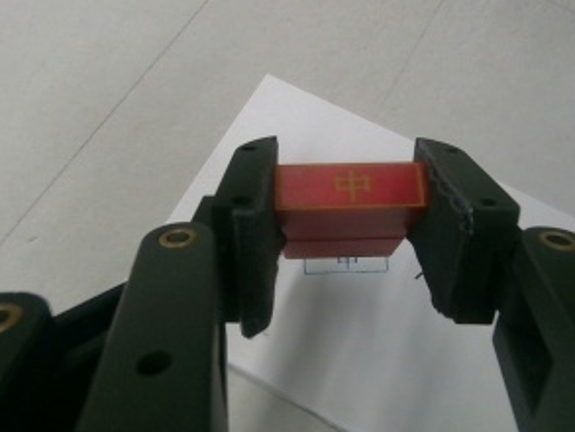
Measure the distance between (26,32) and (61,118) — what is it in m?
0.05

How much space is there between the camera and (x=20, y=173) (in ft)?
0.54

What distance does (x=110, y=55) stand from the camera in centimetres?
18.3

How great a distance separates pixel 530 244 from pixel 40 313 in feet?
0.26

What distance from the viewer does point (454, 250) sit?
0.276ft

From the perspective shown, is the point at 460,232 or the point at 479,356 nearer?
the point at 460,232

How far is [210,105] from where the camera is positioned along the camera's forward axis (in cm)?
17.4

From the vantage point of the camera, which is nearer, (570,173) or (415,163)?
(415,163)

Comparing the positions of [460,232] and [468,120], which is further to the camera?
[468,120]

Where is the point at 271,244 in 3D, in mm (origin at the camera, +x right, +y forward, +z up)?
(-3, 94, -6)

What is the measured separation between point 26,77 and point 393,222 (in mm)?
162

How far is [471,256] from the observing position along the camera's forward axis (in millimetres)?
81

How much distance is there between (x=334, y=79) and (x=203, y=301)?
5.42 inches

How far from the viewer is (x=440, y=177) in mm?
92

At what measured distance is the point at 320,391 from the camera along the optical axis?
0.14 m

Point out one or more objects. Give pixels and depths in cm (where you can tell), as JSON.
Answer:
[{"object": "paper sheet", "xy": [448, 370], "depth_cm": 13.8}, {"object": "small outlined box", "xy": [346, 266]}, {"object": "red stamp block", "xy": [350, 187], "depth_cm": 9.9}]

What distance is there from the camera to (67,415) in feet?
0.22

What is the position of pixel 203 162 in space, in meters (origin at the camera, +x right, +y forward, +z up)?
(-0.032, 0.165, 0.021)
